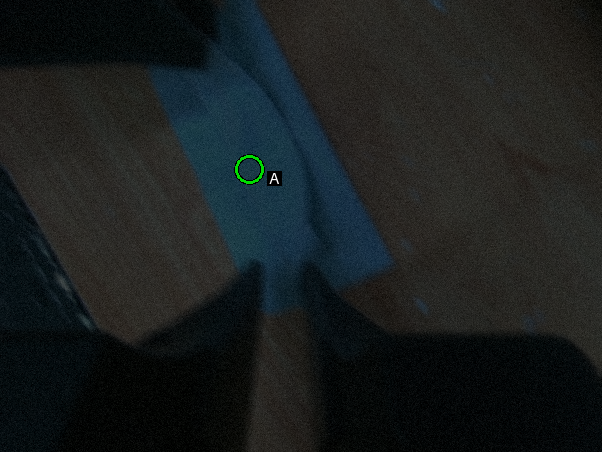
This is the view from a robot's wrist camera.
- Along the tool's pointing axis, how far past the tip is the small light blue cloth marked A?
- Approximately 0.041 meters.
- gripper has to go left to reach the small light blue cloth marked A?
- Yep.
